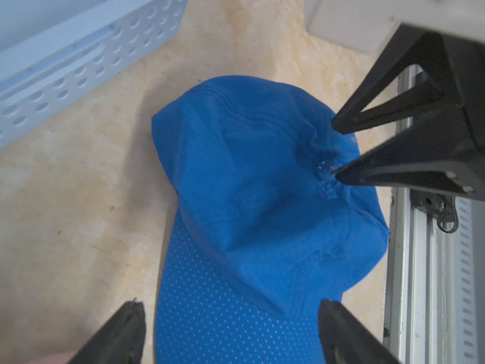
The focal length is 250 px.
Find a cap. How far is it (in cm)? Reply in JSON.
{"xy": [246, 181], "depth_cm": 15.8}
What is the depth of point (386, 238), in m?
0.173
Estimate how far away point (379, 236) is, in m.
0.169
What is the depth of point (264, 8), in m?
0.277
